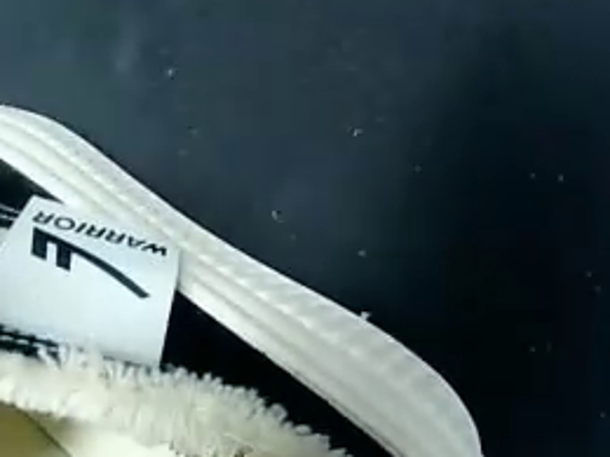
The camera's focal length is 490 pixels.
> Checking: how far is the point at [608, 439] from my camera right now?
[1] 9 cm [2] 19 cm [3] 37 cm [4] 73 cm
[1] 9 cm
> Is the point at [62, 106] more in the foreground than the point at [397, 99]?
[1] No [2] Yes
[1] No
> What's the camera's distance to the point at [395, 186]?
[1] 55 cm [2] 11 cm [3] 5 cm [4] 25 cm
[2] 11 cm
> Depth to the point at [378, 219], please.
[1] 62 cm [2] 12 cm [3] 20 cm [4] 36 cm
[2] 12 cm
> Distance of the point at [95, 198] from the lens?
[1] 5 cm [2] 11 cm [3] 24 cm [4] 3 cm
[2] 11 cm
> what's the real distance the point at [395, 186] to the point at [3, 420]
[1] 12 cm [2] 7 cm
[1] 12 cm
